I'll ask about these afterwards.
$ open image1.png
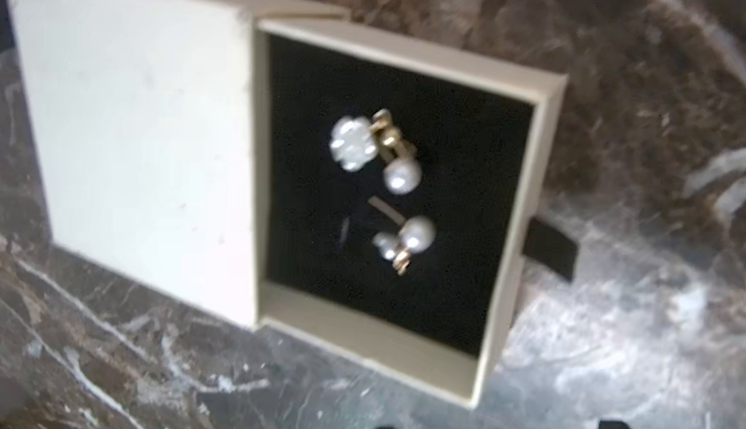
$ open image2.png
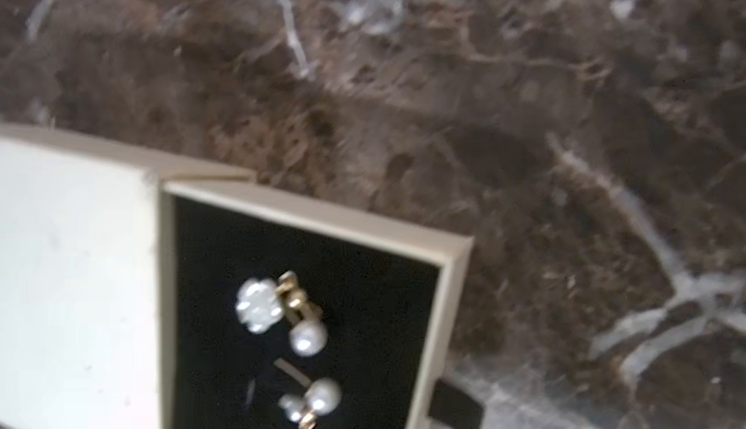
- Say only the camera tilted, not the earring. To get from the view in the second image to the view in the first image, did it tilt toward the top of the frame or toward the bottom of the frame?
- toward the bottom of the frame
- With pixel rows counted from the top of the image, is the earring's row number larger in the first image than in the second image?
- no
